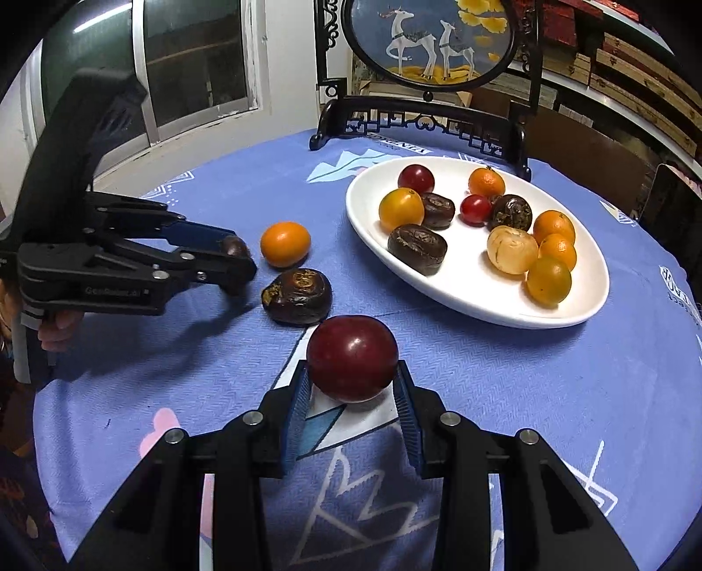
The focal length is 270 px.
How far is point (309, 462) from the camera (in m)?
0.114
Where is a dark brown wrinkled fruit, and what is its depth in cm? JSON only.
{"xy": [298, 298], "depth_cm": 15.9}
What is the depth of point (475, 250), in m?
0.212
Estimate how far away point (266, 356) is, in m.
0.155
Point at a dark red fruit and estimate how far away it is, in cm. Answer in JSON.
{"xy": [352, 352], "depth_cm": 10.2}
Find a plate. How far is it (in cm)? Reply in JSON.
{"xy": [466, 282], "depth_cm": 18.6}
